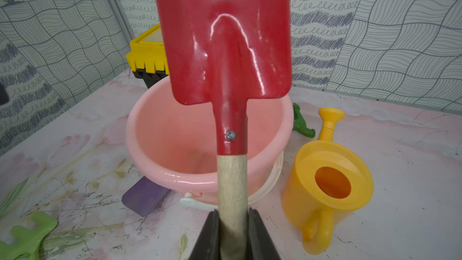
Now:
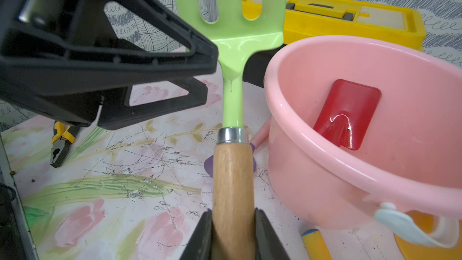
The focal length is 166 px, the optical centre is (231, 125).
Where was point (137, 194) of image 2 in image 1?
[57, 251]
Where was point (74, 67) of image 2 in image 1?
moved
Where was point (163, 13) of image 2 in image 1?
moved
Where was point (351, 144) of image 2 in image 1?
hidden
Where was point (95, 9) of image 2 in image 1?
moved
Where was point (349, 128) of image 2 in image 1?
hidden
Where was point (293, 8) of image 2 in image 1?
hidden
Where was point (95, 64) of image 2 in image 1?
moved
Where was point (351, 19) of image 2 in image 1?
hidden
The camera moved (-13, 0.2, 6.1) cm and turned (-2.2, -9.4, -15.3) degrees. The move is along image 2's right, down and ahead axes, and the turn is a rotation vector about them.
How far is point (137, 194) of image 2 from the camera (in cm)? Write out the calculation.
Match in image 1: (57, 251)
Lens distortion: small, but non-square pixels can throw off triangulation
Depth by eye: about 27.8 cm
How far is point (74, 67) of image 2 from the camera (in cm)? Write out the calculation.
Match in image 1: it moved, so can't triangulate
Depth by eye: about 6.3 cm
